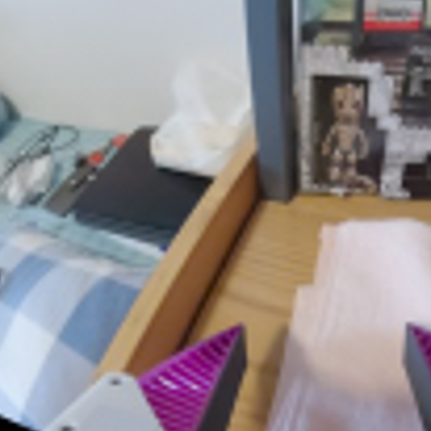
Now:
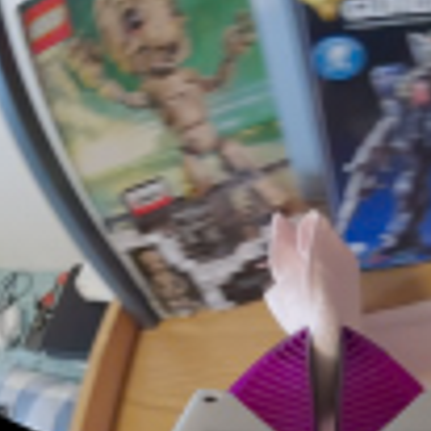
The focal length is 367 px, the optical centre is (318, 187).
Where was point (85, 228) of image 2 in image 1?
[282, 25]
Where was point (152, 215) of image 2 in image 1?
[387, 36]
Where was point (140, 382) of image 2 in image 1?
[252, 269]
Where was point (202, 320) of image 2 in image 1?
[360, 205]
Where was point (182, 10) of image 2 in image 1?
out of view
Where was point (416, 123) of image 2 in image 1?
out of view
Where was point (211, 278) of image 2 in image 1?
[403, 150]
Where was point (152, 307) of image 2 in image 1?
[299, 171]
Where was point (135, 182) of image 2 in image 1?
out of view
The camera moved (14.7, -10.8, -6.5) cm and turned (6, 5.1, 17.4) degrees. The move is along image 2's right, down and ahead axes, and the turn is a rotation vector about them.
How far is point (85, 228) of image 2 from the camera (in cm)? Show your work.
Match in image 1: (282, 25)
Lens distortion: too large to triangulate
Depth by eye ≈ 29.0 cm
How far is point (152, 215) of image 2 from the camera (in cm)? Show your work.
Match in image 1: (387, 36)
Lens distortion: too large to triangulate
Depth by eye ≈ 31.1 cm
